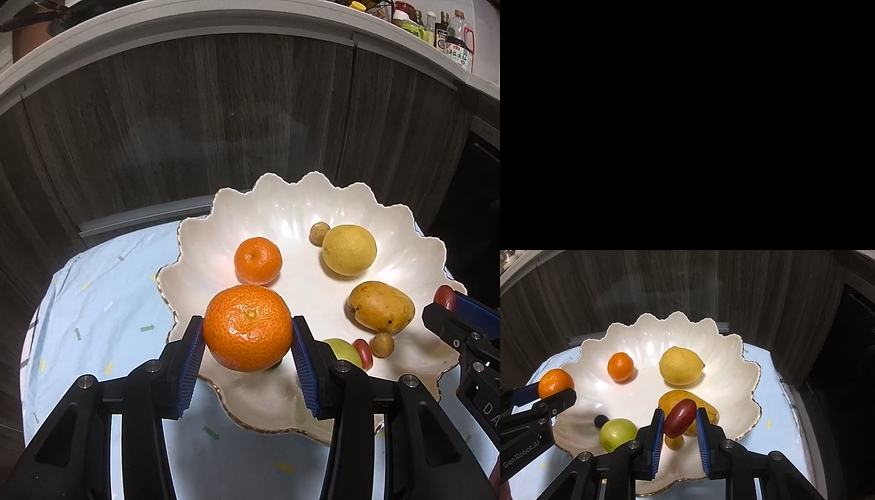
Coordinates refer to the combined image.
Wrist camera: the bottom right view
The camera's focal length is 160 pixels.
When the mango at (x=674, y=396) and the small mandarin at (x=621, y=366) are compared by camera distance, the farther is the small mandarin.
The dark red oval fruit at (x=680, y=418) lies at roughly 11.4 cm from the camera.
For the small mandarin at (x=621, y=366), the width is 4.8 cm.
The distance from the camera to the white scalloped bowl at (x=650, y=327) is 29.4 cm.
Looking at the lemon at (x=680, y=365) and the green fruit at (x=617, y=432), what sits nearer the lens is the green fruit.
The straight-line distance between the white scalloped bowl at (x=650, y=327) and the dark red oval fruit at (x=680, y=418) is 21.9 cm.
